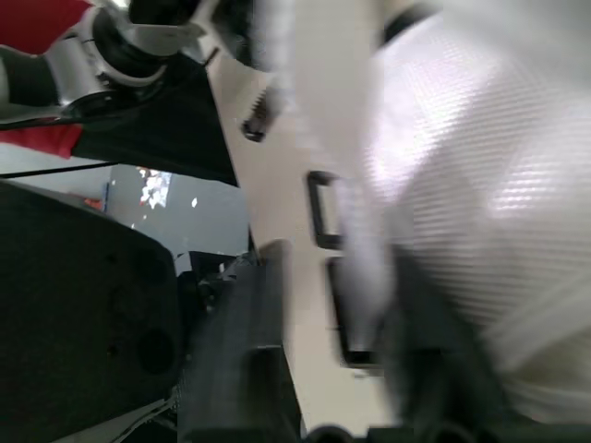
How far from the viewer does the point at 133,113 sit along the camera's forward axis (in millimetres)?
331

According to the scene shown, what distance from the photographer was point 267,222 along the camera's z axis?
9.14 inches

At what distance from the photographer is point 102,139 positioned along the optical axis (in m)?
0.680

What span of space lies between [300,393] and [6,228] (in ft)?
0.633

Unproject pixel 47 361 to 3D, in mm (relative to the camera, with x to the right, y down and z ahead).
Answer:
(-137, 76, 195)

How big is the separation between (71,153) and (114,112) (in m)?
0.434

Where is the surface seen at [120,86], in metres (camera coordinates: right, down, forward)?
(-0.145, -0.112, 0.292)

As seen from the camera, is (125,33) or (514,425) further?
(125,33)

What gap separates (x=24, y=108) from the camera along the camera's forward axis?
27.9cm

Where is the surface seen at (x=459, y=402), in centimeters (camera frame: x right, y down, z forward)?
(2.9, 3.2, 6.3)

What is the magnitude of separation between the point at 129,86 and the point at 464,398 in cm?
31.9

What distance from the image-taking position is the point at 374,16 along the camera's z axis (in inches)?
6.26

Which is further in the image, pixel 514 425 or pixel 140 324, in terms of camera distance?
pixel 140 324

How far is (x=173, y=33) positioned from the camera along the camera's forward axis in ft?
0.782

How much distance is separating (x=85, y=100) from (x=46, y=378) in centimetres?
21.5

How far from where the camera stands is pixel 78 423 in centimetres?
19.6

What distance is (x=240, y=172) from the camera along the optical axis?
10.43 inches

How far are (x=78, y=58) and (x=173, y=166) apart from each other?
0.509 metres

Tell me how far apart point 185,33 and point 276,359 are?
245mm

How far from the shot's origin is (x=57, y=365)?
0.199 metres
